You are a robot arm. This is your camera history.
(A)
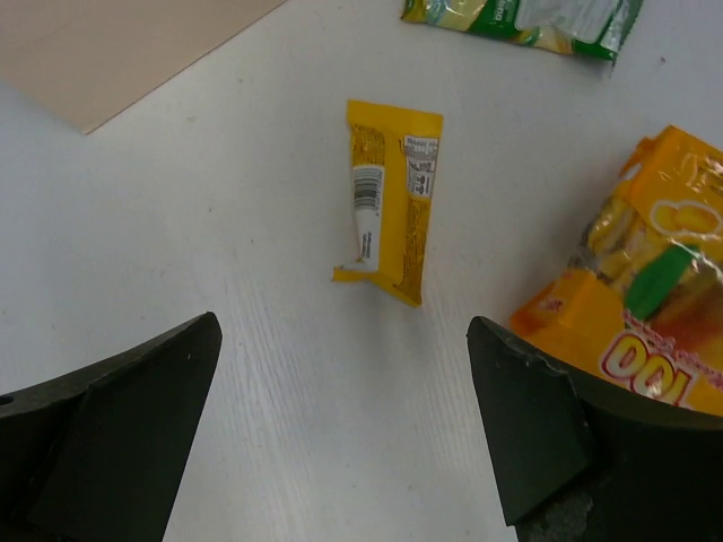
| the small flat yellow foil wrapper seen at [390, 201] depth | 281 mm |
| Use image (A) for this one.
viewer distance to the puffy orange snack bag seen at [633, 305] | 234 mm |
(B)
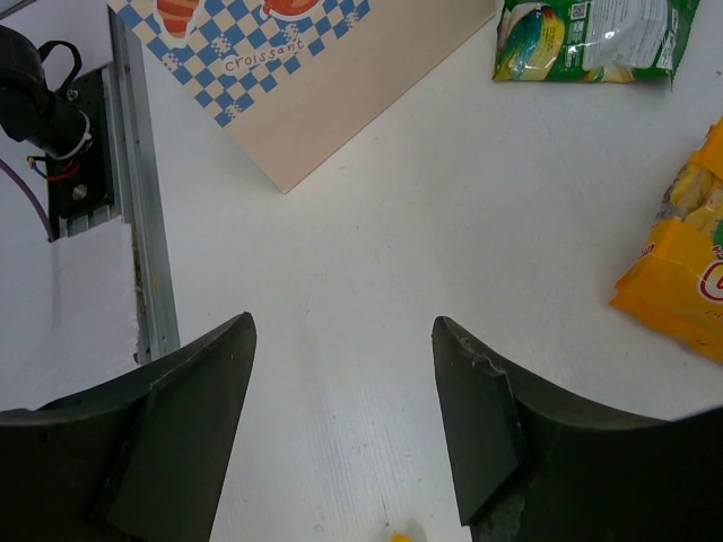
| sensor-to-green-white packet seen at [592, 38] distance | 370 mm |
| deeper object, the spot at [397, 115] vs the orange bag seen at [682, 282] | the spot at [397, 115] |
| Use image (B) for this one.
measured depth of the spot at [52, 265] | 508 mm |
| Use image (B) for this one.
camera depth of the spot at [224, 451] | 118 mm |
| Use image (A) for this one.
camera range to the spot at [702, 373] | 228 mm |
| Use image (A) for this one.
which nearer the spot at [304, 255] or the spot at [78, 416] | the spot at [78, 416] |
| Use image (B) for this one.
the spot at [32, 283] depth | 509 mm |
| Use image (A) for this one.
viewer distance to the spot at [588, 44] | 281 mm |
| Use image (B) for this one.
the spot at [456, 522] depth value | 326 mm |
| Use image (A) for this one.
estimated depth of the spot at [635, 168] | 250 mm |
